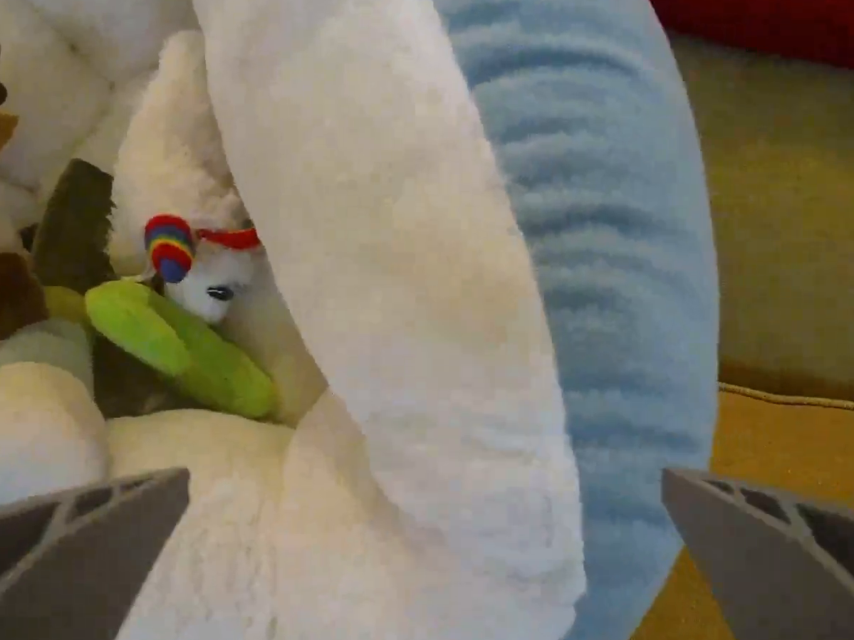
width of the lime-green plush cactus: 34 millimeters
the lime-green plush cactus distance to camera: 326 millimeters
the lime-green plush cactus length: 108 millimeters
